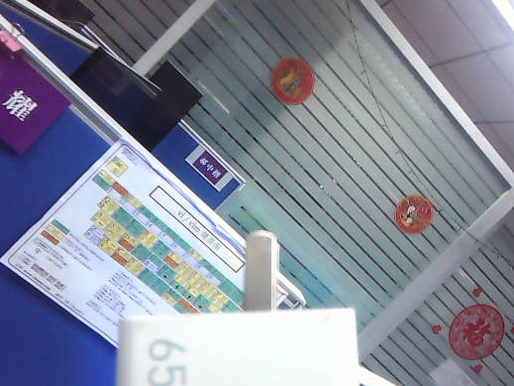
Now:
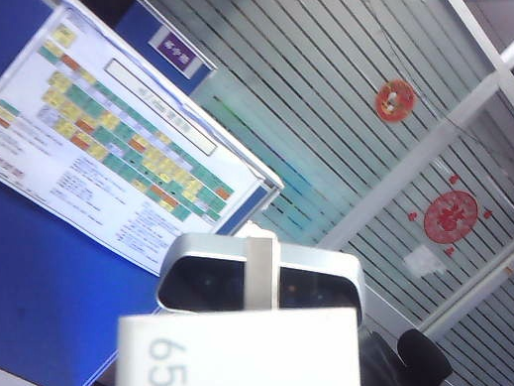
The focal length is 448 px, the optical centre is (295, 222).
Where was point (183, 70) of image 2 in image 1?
[215, 184]
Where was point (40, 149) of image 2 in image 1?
[83, 264]
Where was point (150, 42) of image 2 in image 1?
[186, 159]
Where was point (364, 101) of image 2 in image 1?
[384, 214]
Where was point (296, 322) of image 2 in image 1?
moved
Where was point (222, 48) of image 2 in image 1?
[251, 164]
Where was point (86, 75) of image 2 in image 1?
[133, 200]
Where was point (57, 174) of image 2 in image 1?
[96, 287]
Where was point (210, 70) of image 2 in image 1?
[239, 184]
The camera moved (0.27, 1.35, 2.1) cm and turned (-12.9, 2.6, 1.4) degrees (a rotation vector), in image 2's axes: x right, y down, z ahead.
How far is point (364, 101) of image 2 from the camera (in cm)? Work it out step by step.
In image 1: (384, 214)
Lens distortion: small
Without the rotation = (384, 214) rotated by (12.9, -2.6, -1.4) degrees = (364, 109)
Disparity in y = 109 - 101 = 8 px, too small to triangulate
Estimated depth ≈ 112.0 cm
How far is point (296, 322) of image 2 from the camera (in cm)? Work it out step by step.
In image 1: it moved, so can't triangulate
Estimated depth ≈ 7.7 cm
